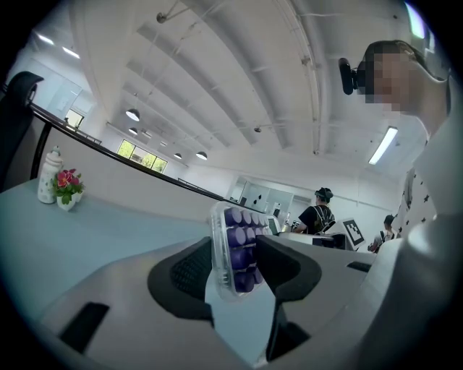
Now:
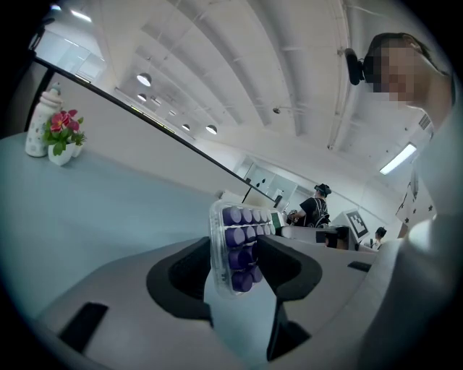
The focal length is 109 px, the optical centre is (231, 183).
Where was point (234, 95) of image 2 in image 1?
[218, 121]
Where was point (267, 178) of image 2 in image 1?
[263, 194]
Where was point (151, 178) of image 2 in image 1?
[145, 216]
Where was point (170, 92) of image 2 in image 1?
[159, 124]
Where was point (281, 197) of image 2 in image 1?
[278, 210]
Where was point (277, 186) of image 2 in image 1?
[274, 200]
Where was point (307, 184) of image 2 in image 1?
[303, 192]
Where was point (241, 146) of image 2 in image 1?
[233, 167]
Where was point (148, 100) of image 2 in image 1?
[139, 133]
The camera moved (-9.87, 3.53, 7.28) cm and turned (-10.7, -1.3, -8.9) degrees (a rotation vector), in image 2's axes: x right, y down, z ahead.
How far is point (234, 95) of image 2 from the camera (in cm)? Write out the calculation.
Match in image 1: (218, 121)
Lens distortion: too large to triangulate
Depth ~ 326.3 cm
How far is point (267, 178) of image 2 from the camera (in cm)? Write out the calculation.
Match in image 1: (263, 194)
Lens distortion: small
With the camera's turn undone = (263, 194) rotated by (10.7, 1.3, 8.9) degrees = (265, 179)
Parallax in x = 265 - 267 = -2 px, too small to triangulate
Depth ~ 530.1 cm
